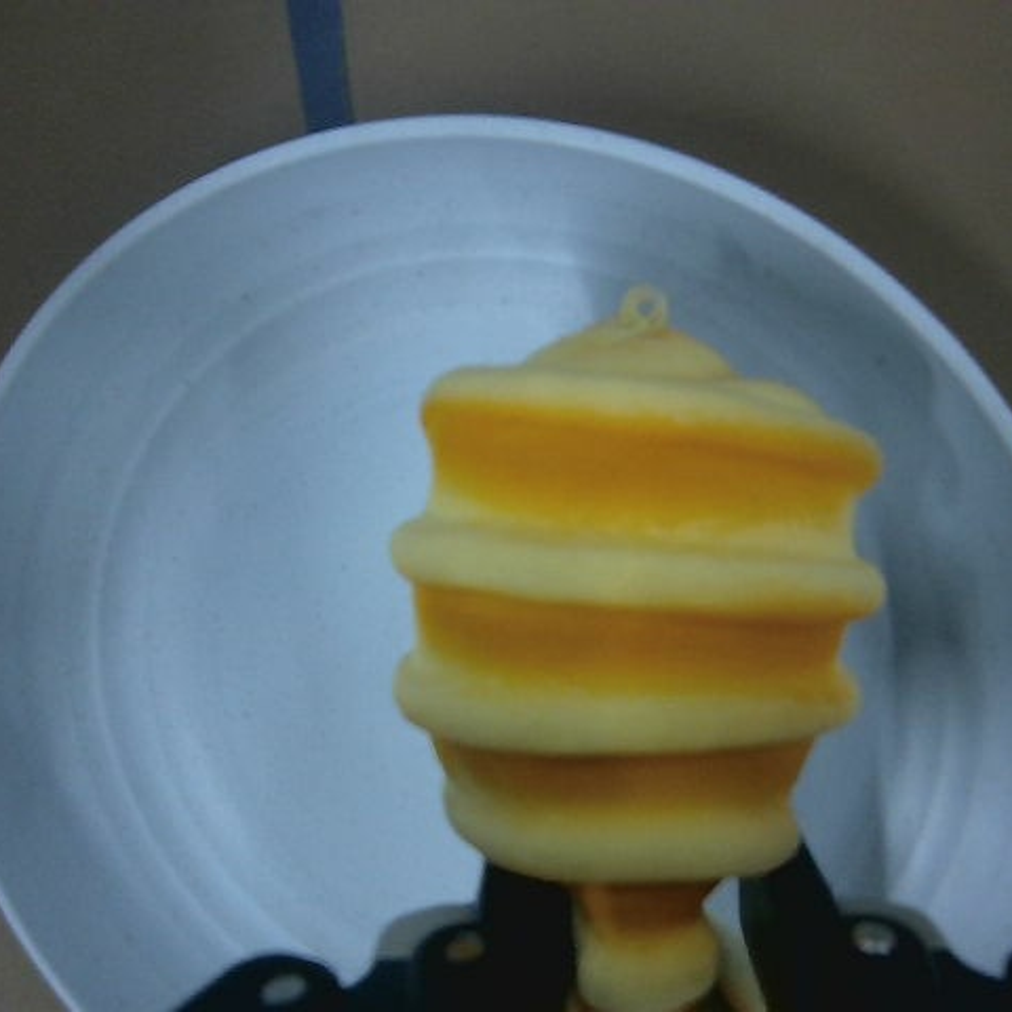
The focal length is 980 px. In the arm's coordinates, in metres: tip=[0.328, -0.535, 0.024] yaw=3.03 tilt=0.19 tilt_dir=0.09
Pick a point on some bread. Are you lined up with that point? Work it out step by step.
Bread: at (635, 635)
Where the gripper would land: (654, 785)
Offset right in the image: about 0.006 m
Offset up in the image: about 0.051 m
Image right, in the arm's axes = (cos(yaw), sin(yaw)) = (cos(3.03), sin(3.03)) = (-0.994, 0.111)
Image up, in the arm's axes = (-sin(yaw), cos(yaw)) = (-0.111, -0.994)
Move = offset right * image right + offset up * image up = 0.006 * (-0.994, 0.111) + 0.051 * (-0.111, -0.994) = (-0.012, -0.050) m
Target = tip + move = (0.328, -0.535) + (-0.012, -0.050) = (0.316, -0.585) m
Length of the move = sqrt((-0.012)^2 + (-0.050)^2) = 0.051 m
Lined up (within 0.02 m)? 0.051 >= 0.02, so no
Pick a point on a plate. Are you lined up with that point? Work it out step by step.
Plate: at (163, 635)
Where the gripper would land: (654, 785)
Offset right in the image: about -0.097 m
Offset up in the image: about 0.028 m
Image right, in the arm's axes = (cos(yaw), sin(yaw)) = (cos(3.03), sin(3.03)) = (-0.994, 0.111)
Image up, in the arm's axes = (-sin(yaw), cos(yaw)) = (-0.111, -0.994)
Move = offset right * image right + offset up * image up = -0.097 * (-0.994, 0.111) + 0.028 * (-0.111, -0.994) = (0.093, -0.039) m
Target = tip + move = (0.328, -0.535) + (0.093, -0.039) = (0.421, -0.574) m
Length of the move = sqrt(0.093^2 + (-0.039)^2) = 0.101 m
Lined up (within 0.02 m)? 0.101 >= 0.02, so no
